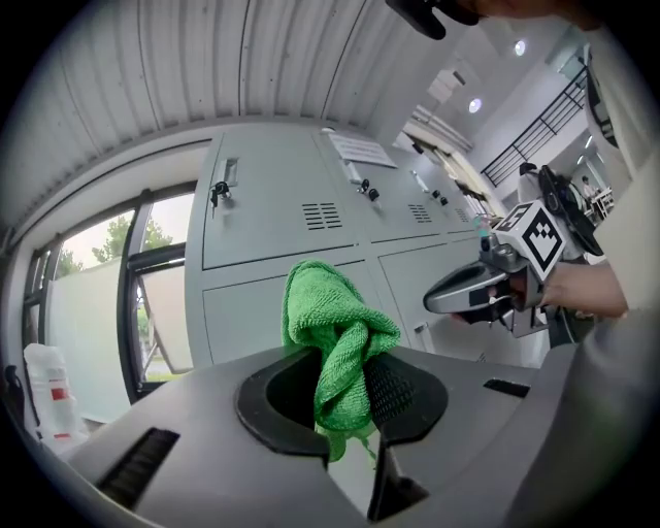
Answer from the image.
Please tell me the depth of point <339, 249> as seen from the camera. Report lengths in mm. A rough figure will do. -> About 270 mm
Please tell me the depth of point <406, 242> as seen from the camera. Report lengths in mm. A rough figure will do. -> About 329 mm
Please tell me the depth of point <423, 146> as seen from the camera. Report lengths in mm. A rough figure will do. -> About 3582 mm
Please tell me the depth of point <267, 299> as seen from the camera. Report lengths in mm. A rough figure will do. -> About 203 mm
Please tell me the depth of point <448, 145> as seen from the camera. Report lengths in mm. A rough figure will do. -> About 3623 mm
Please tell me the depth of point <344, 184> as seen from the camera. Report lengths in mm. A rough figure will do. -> About 346 mm
